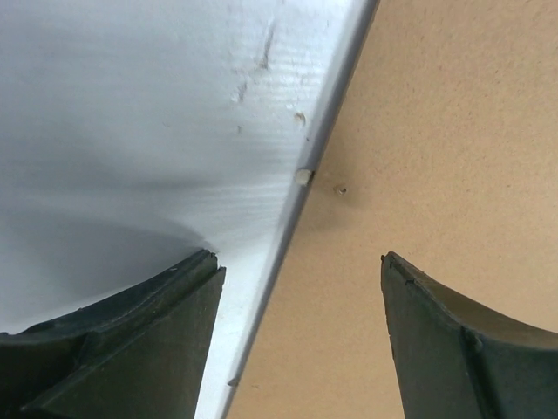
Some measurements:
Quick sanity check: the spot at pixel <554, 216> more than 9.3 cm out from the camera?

Yes.

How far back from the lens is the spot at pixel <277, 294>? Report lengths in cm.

About 18 cm.

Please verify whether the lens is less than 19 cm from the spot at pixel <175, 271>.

Yes.

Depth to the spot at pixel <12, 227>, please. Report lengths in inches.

Roughly 4 in from the viewpoint.

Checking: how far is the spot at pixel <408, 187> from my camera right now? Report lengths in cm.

It's roughly 16 cm from the lens.

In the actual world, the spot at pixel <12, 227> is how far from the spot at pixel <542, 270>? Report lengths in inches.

Just about 11 in.

